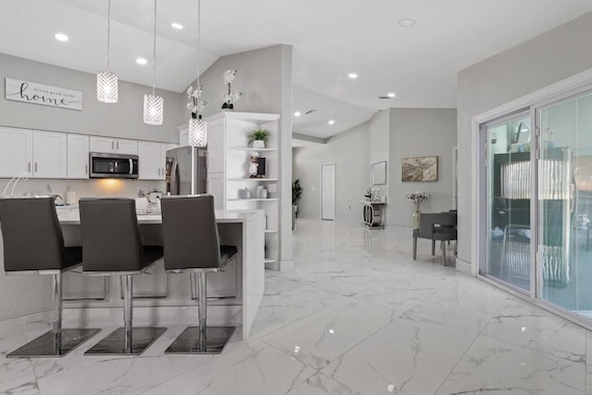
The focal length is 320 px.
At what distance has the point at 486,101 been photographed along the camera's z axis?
150 inches

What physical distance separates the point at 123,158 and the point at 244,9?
3446 mm

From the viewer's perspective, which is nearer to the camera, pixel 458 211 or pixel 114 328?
pixel 114 328

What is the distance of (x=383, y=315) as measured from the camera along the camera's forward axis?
9.27 ft

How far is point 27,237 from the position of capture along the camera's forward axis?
2.19 m

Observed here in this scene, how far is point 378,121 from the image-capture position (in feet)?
30.6

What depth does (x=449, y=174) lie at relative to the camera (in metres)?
7.97

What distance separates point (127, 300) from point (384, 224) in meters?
7.62

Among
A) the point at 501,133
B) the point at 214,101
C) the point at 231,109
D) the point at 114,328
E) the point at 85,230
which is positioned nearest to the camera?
the point at 85,230

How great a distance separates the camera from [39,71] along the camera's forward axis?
195 inches

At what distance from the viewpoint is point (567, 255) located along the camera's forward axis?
283 cm

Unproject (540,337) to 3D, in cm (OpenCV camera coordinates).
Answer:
(189, 108, 239)

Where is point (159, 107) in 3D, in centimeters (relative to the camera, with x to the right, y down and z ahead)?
(-127, -84, 303)

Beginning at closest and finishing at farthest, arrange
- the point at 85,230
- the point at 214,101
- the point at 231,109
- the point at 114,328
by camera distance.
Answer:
the point at 85,230
the point at 114,328
the point at 231,109
the point at 214,101

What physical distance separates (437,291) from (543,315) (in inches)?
37.4

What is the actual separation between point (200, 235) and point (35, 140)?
4330 mm

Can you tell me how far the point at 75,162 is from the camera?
5.24m

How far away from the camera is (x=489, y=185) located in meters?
3.93

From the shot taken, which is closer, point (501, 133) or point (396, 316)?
point (396, 316)

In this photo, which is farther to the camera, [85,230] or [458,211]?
[458,211]

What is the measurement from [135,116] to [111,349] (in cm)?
462

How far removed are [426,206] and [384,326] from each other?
6.25m

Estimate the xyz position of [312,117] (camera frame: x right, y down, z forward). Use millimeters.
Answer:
(484, -2308, 9273)
